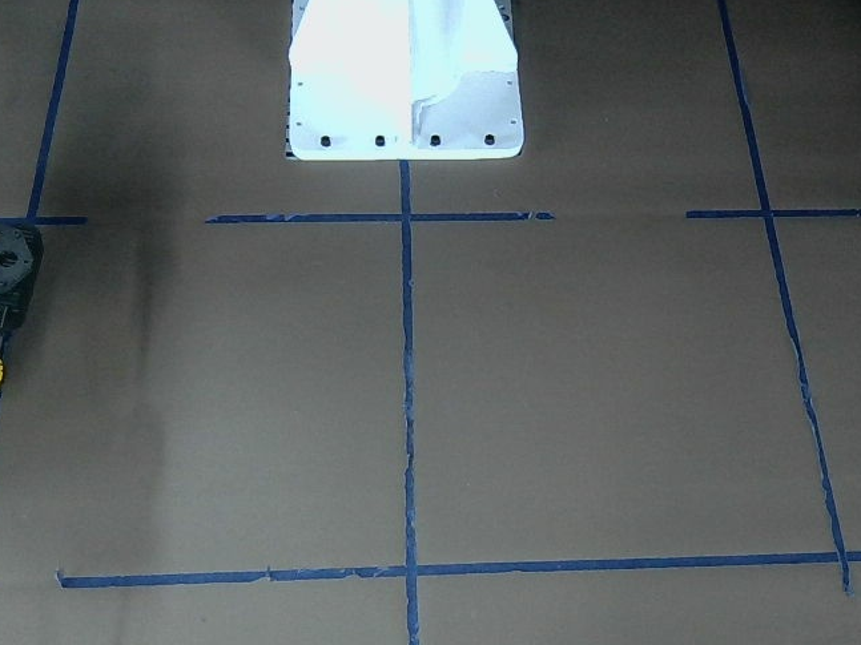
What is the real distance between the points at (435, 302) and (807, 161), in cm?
47.1
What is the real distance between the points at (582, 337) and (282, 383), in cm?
30.6
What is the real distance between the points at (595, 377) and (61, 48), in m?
0.736
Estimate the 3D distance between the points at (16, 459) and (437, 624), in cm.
42.3
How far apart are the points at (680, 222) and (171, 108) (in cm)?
58.6
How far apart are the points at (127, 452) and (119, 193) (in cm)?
31.2
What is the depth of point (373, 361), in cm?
92.1
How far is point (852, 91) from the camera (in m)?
1.105
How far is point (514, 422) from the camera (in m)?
0.899
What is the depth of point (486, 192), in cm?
101.3
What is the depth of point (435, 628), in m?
0.815
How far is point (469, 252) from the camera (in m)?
0.974
